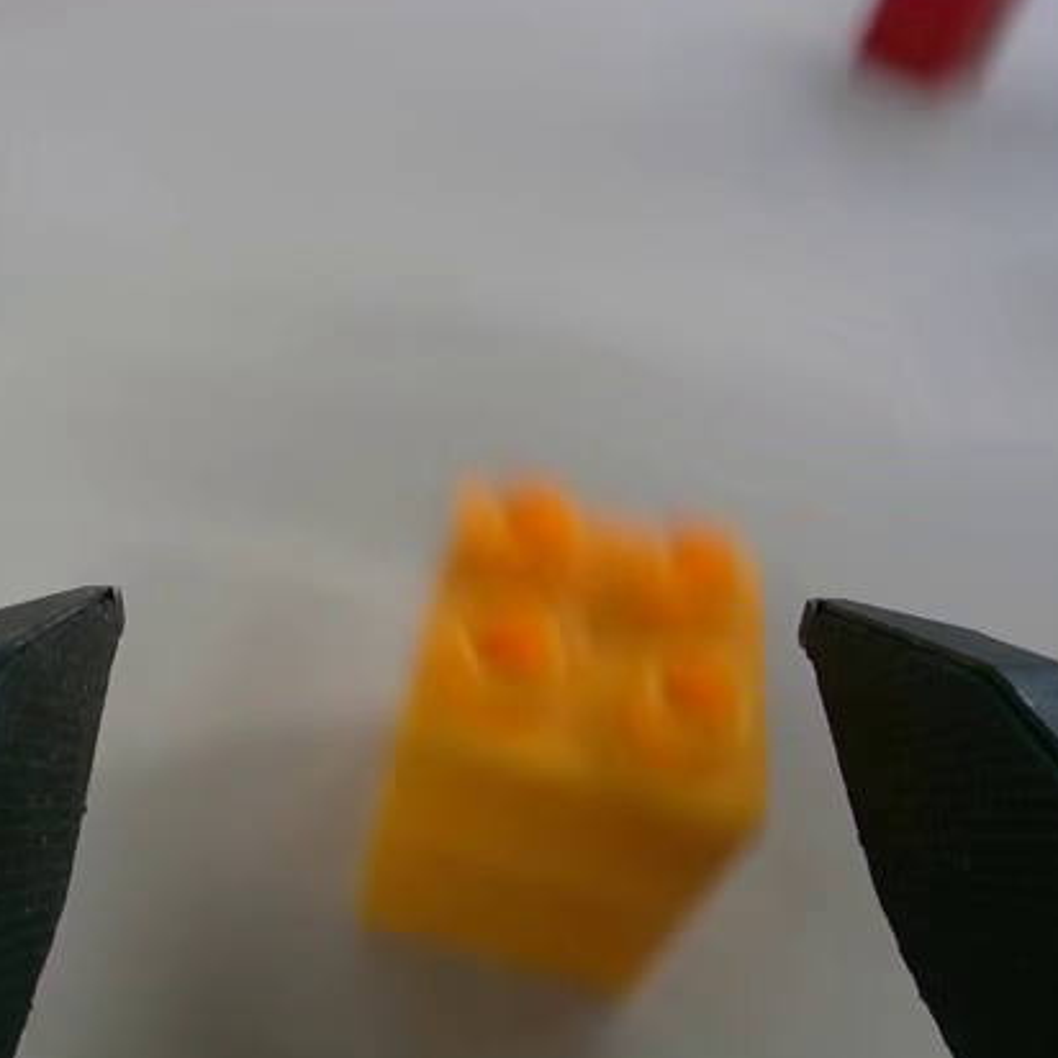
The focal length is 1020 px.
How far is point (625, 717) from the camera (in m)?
0.09
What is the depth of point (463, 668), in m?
0.09
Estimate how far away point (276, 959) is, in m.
0.10
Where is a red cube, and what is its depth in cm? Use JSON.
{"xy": [946, 3], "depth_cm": 27.8}
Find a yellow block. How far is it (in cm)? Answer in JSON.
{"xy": [576, 781], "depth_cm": 8.8}
